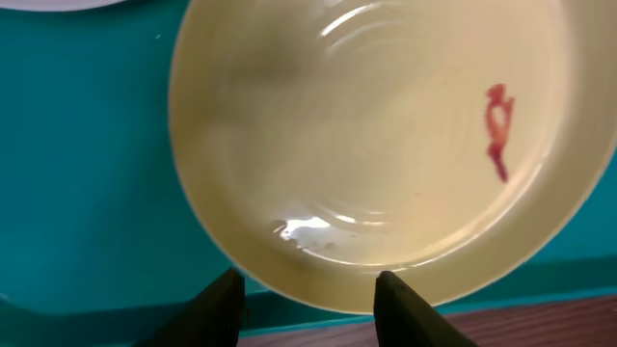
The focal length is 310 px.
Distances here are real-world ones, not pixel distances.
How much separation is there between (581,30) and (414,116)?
82 mm

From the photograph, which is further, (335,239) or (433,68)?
(335,239)

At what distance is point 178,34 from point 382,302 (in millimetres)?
124

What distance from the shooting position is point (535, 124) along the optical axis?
0.150 meters

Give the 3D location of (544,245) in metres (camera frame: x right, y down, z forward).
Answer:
(0.124, 0.038, 0.165)

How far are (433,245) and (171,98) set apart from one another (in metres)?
0.149

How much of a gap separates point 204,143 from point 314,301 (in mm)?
96

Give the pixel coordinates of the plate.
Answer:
(387, 145)

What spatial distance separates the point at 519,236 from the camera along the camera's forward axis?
0.166m

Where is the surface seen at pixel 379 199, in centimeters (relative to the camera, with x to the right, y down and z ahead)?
(3.4, 1.2, 15.5)

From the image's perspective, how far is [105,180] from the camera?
14.5cm

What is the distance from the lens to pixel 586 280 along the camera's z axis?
177 millimetres

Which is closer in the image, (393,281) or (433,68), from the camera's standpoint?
(393,281)

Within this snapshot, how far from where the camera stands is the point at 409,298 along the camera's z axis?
74 mm

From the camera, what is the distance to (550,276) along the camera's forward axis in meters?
0.178

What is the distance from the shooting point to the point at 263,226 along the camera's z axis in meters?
0.158

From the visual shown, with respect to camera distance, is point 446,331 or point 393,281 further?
point 393,281

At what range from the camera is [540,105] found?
5.81 inches
